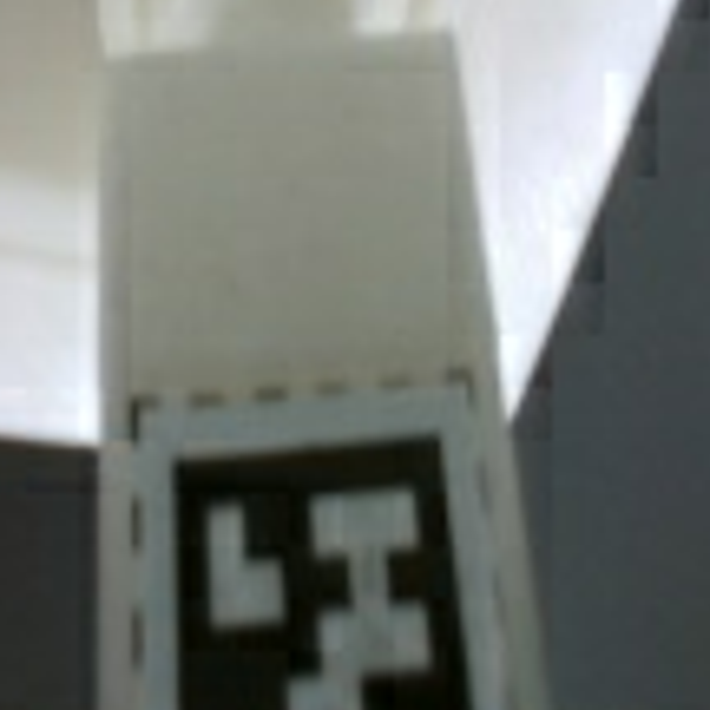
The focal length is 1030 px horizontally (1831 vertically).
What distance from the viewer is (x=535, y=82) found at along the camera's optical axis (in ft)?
0.395

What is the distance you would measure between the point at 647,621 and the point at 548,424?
2.16 inches

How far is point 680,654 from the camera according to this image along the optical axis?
25.1 centimetres

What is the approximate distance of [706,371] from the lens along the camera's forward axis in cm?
20.2

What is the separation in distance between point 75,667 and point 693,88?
0.140 meters

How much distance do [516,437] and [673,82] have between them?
0.053m

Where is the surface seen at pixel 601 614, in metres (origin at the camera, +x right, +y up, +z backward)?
(0.054, -0.032, -0.239)

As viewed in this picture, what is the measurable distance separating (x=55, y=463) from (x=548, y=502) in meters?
0.098

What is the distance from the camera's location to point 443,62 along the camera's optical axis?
0.080 metres

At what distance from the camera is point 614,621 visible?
24.1cm

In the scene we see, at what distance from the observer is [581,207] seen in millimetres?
131

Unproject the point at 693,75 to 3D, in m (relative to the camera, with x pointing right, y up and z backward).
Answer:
(0.052, 0.024, -0.166)

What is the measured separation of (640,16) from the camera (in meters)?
0.118

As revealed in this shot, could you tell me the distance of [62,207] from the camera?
0.395ft

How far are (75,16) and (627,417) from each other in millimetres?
120

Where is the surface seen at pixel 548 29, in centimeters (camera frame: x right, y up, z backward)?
(2.1, 2.0, -11.7)

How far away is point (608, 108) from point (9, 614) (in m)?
0.140

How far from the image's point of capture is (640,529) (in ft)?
0.736
